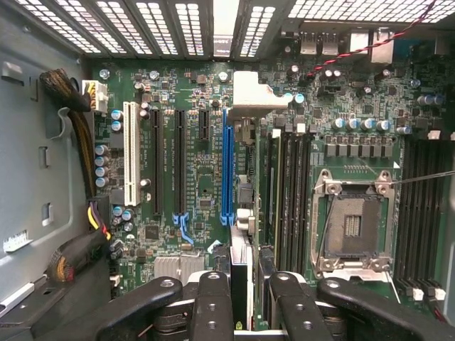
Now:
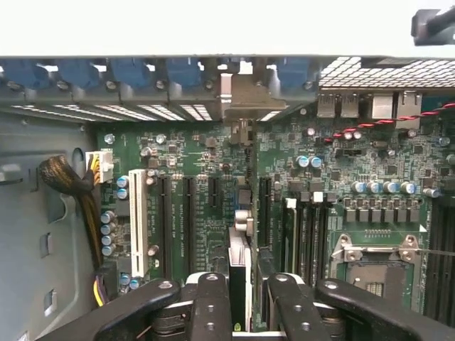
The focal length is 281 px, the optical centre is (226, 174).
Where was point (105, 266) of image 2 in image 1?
[98, 196]
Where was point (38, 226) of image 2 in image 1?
[36, 137]
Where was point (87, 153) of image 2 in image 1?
[84, 81]
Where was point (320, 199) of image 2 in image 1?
[303, 130]
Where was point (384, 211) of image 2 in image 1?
[362, 146]
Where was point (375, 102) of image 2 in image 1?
[352, 39]
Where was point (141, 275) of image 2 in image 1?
[134, 204]
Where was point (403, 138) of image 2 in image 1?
[378, 79]
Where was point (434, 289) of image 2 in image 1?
[405, 221]
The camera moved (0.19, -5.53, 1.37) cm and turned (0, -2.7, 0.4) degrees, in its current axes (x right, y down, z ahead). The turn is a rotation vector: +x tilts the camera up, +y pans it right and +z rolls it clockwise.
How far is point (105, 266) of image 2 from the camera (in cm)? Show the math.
Same point in image 1: (98, 196)
Lens distortion: small
With the camera's turn undone = (98, 196) rotated by (0, 2.7, -0.4) degrees = (114, 196)
Parallax in y = 196 − 266 = -70 px
Pixels from centre = 196 − 174 = 22 px
Depth = (focal length × move down − pixels from centre × move ahead) ÷ parallax = (281 × (-5.53) − 22 × 1.37) ÷ (-70) = (-1553.93 − 30.14) ÷ (-70) = -1584.07 ÷ (-70) = 22.6 cm
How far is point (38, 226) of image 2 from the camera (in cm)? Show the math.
Same point in image 1: (36, 137)
Lens distortion: small
With the camera's turn undone = (36, 137) rotated by (0, 2.7, -0.4) degrees = (54, 139)
Parallax in y = 139 − 226 = -87 px
Pixels from centre = 139 − 174 = -35 px
Depth = (focal length × move down − pixels from centre × move ahead) ÷ parallax = (281 × (-5.53) − (-35) × 1.37) ÷ (-87) = (-1553.93 − (-47.95)) ÷ (-87) = -1505.98 ÷ (-87) = 17.3 cm
